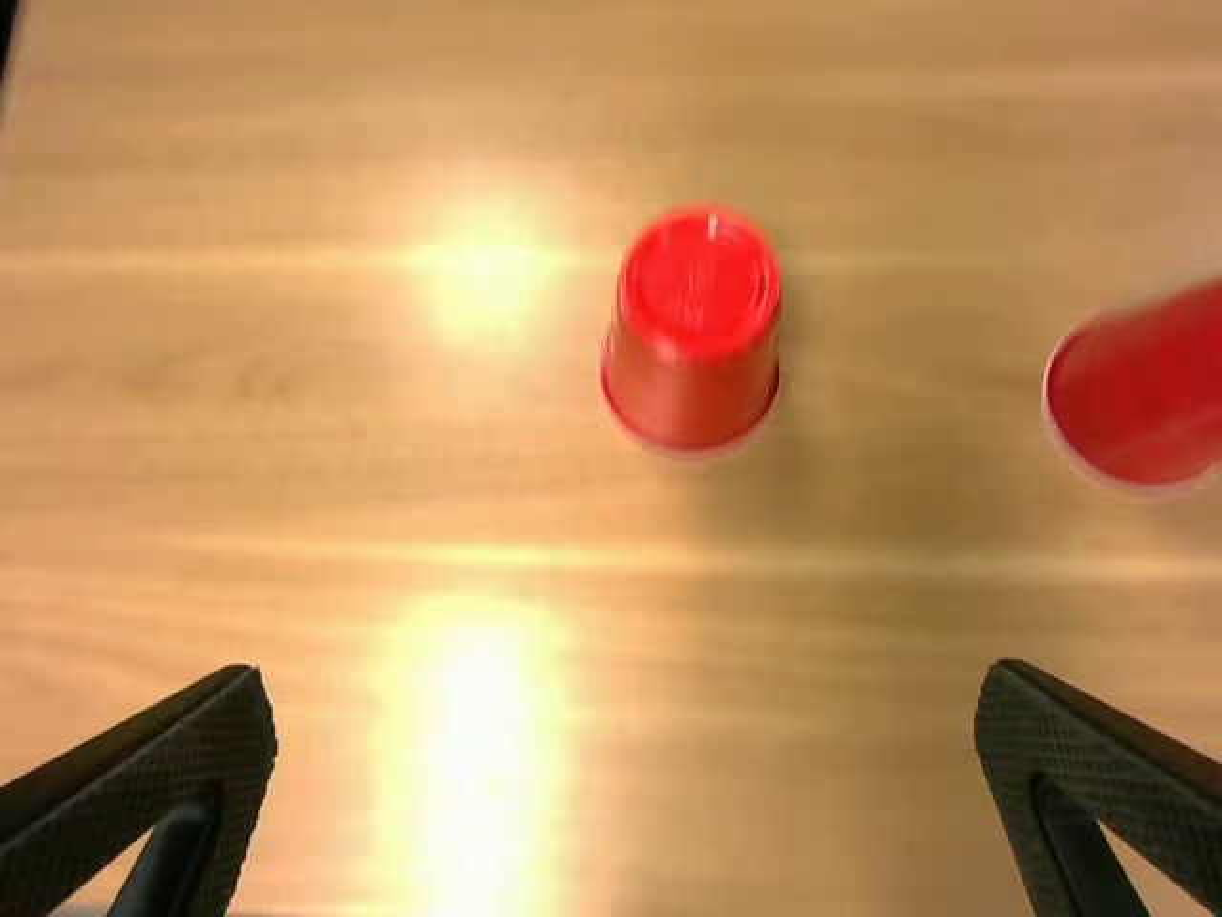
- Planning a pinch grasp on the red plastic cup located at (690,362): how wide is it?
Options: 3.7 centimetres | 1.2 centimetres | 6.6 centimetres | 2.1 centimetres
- 6.6 centimetres
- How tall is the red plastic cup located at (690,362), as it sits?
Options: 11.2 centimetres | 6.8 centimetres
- 11.2 centimetres
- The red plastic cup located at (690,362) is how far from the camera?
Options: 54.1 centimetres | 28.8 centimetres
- 28.8 centimetres
